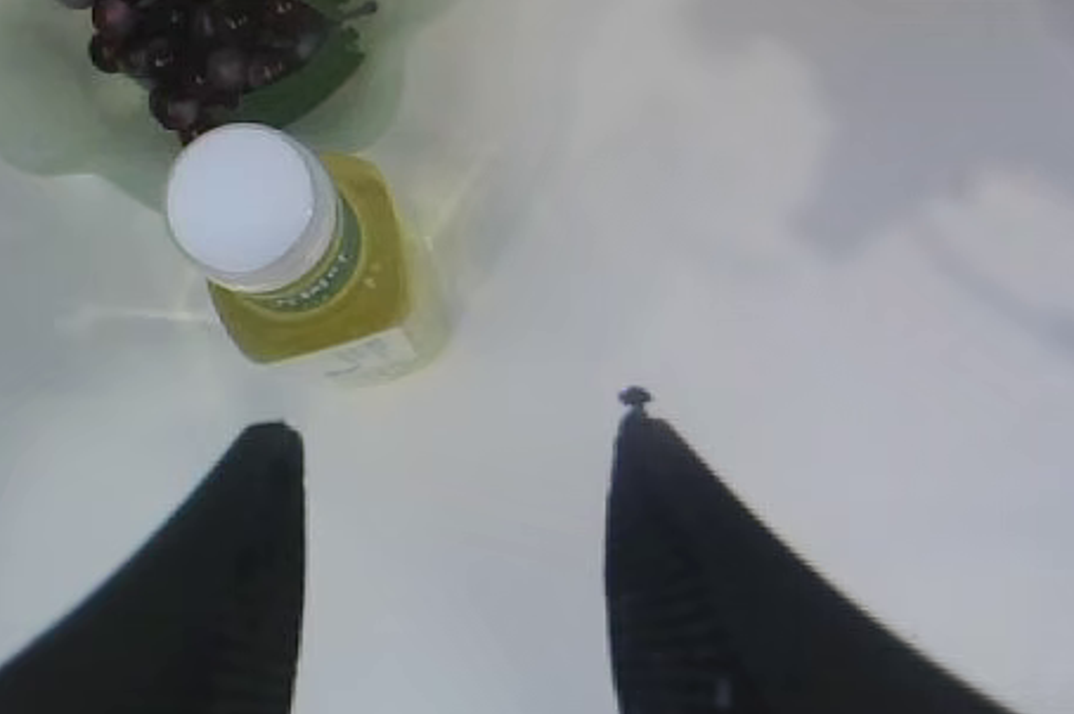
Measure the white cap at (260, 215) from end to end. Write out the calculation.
Physical span ≈ 4.3 cm
Endpoints: (189, 144), (313, 267)
Apparent span = √((313 - 189)² + (267 - 144)²) = 175 px
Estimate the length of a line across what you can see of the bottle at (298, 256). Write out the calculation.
Physical span ≈ 5.9 cm
Endpoints: (214, 299), (393, 209)
Apparent span = √((393 - 214)² + (299 - 209)²) = 200 px
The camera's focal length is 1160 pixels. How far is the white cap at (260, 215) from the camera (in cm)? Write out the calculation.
Distance = focal length × physical span / apparent span = 1160 × 4.3 / 175 = 28.5 cm
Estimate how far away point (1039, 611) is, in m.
0.43
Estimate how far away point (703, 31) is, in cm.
49.6
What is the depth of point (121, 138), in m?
0.48
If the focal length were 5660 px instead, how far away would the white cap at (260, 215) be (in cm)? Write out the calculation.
Distance = focal length × physical span / apparent span = 5660 × 4.3 / 175 = 139.1 cm
